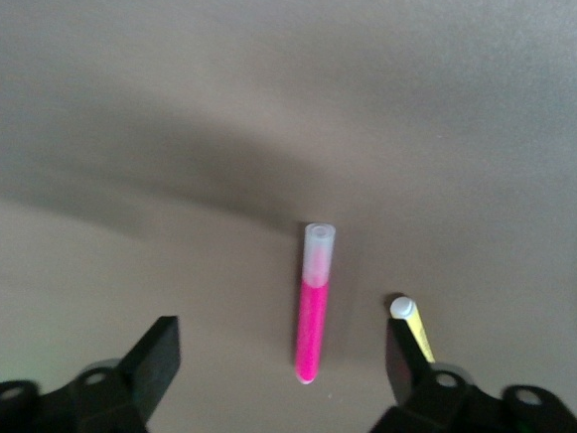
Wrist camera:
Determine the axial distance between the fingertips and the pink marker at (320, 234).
Only counting the approach direction, the pink marker at (320, 234) is forward of the fingertip plane by 5.0 cm.
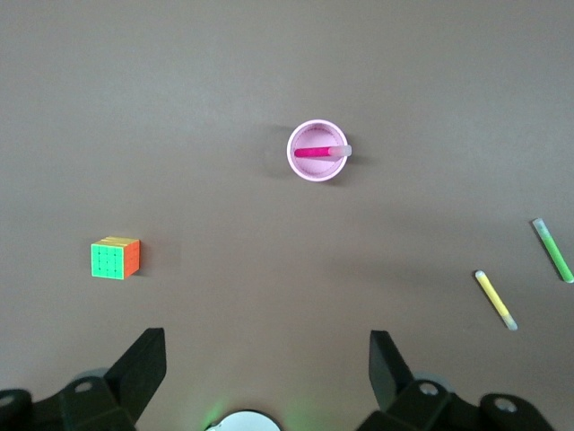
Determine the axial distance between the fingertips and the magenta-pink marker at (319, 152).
Only counting the approach direction, the magenta-pink marker at (319, 152) is forward of the fingertip plane by 39.9 cm.
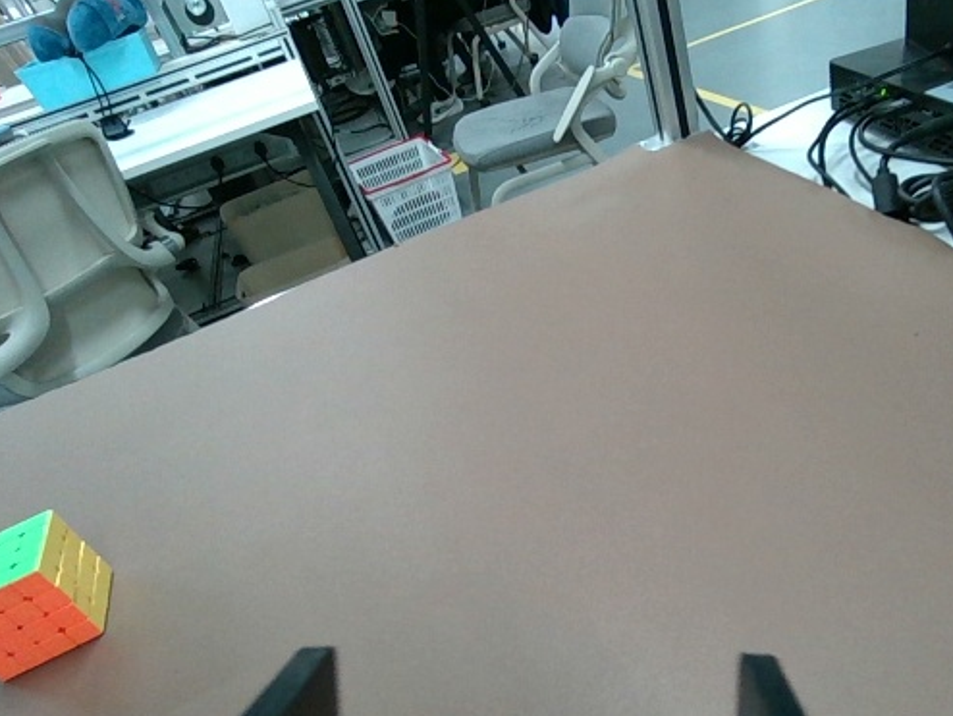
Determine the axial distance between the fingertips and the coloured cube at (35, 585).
Only counting the approach direction, the coloured cube at (35, 585) is forward of the fingertip plane by 24.4 cm.
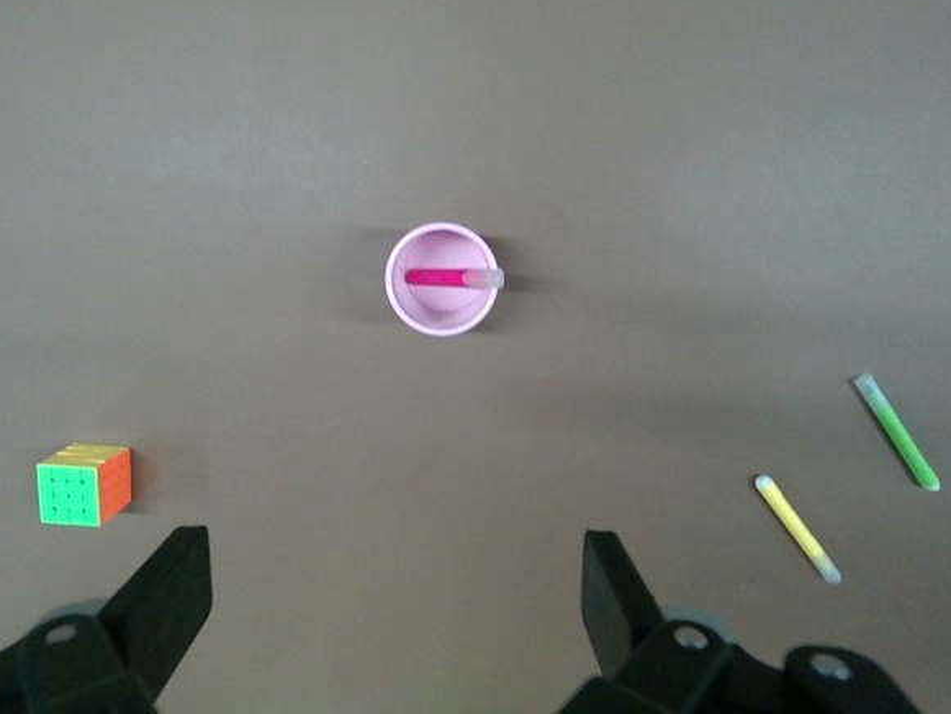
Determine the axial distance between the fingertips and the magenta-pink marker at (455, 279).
Only counting the approach direction, the magenta-pink marker at (455, 279) is forward of the fingertip plane by 37.5 cm.
